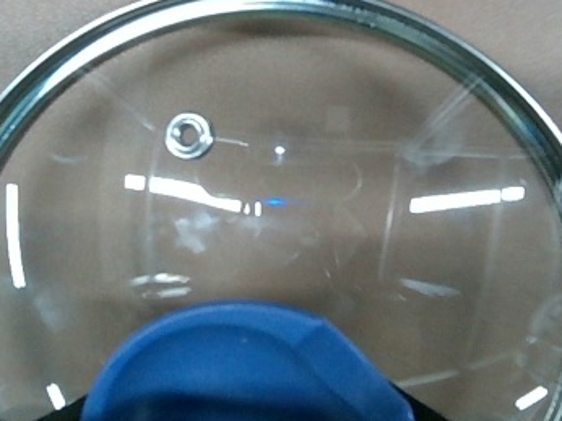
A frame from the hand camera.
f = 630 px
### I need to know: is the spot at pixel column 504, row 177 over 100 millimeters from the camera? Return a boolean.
True

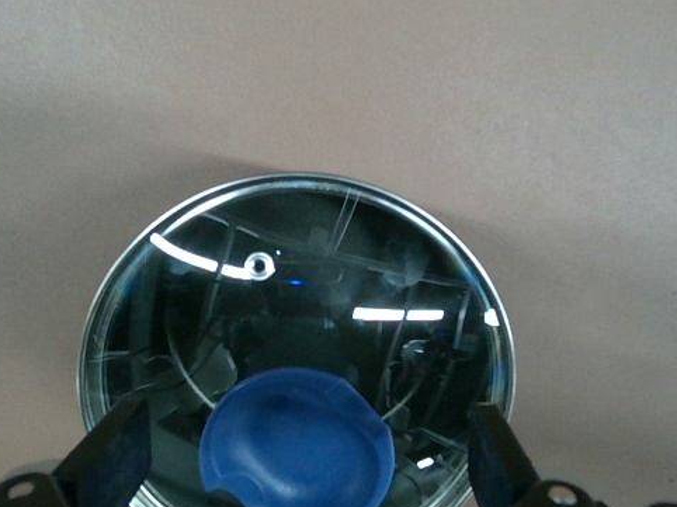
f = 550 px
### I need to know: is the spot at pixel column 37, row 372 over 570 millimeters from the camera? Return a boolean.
False

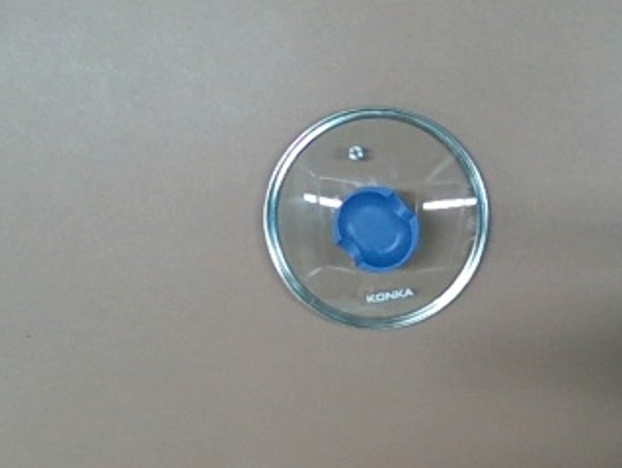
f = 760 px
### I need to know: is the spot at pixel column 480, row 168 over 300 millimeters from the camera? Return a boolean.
True

